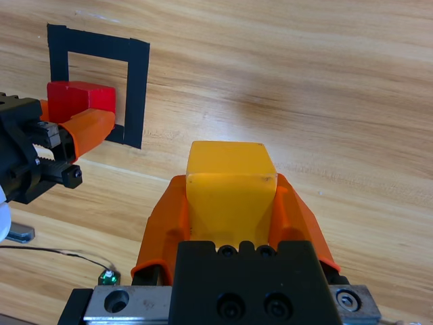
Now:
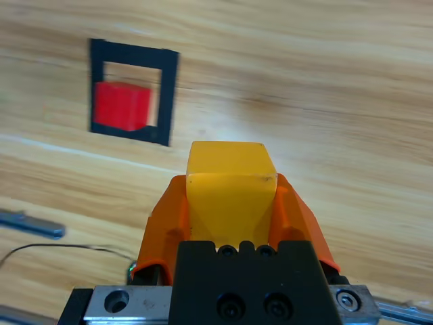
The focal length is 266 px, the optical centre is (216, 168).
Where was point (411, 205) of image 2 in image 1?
[406, 222]
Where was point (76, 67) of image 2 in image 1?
[33, 57]
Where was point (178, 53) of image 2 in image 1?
[148, 44]
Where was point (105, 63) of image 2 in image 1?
[68, 53]
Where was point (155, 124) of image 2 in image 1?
[123, 124]
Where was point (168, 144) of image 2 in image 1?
[140, 146]
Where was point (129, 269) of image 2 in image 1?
[102, 276]
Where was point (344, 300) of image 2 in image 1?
on the gripper
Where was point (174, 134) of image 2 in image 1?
[145, 135]
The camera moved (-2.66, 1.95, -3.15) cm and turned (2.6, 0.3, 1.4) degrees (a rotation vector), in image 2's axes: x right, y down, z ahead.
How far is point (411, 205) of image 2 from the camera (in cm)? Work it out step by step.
Match in image 1: (406, 222)
Lens distortion: small
Without the rotation = (406, 222) rotated by (-2.6, -0.3, -1.4) degrees = (407, 230)
Shift in y = 230 - 205 = 25 px
Pixels from centre = 230 - 168 = 62 px
Depth = (focal length * move down - pixels from centre * move ahead) / shift = (266 * 1.95 - 62 * (-3.15)) / 25 = (518.7 - (-195.3)) / 25 = 714 / 25 = 28.6 cm
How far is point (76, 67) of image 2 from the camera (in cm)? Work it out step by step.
Match in image 1: (33, 57)
Lens distortion: small
Without the rotation = (33, 57) rotated by (-2.6, -0.3, -1.4) degrees = (32, 75)
Shift in x = 32 - 76 = -44 px
Pixels from centre = 32 - 216 = -184 px
Depth = (focal length * move right - pixels from centre * move ahead) / shift = (266 * (-2.66) - (-184) * (-3.15)) / (-44) = (-707.56 - 579.6) / (-44) = -1287.16 / (-44) = 29.3 cm
